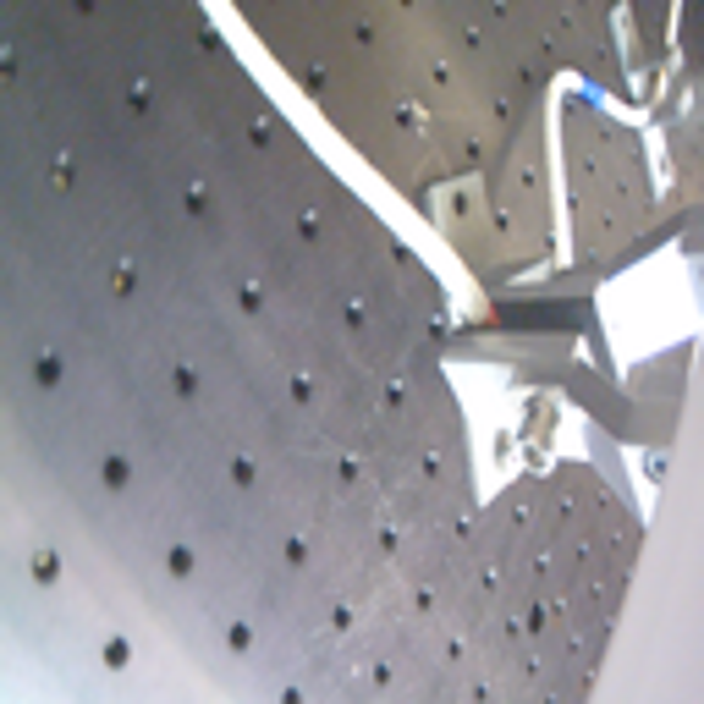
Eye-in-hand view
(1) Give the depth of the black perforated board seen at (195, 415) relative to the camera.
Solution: 5.5 inches
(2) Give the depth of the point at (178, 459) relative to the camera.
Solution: 5.4 inches
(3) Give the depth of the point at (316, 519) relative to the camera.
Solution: 6.4 inches
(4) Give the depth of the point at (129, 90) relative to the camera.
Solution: 5.1 inches
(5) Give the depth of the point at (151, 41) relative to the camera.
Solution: 5.3 inches
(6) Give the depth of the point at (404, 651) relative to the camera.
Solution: 7.1 inches
